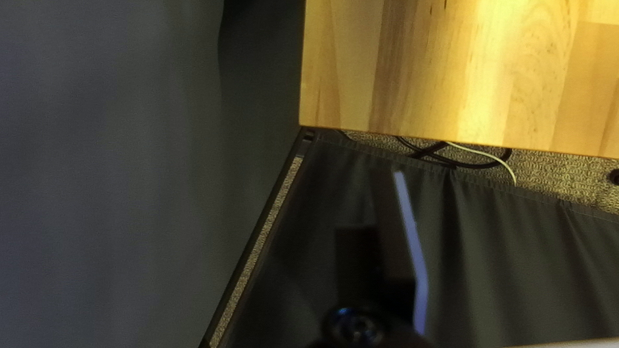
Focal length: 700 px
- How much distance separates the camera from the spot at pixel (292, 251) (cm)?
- 86 cm
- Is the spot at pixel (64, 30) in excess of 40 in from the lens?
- nope
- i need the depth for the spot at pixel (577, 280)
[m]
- 1.00 m
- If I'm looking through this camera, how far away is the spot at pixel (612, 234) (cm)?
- 114 cm
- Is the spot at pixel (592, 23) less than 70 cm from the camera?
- yep
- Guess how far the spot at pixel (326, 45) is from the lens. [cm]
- 51 cm
